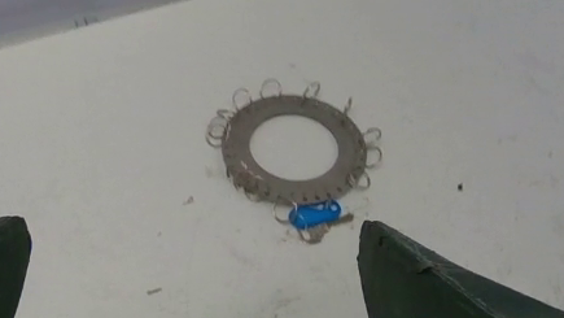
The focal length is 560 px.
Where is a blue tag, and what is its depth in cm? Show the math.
Pixel: (311, 216)
Edge pixels: (289, 219), (340, 211)
Span in the image = √((340 - 289)² + (219 - 211)²) = 52 px
True span ≈ 4.7 cm
Depth = focal length × true span / span in the image = 560 × 4.7 / 52 = 50.6 cm
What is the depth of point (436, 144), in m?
0.55
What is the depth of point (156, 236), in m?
0.49
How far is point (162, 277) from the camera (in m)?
0.47
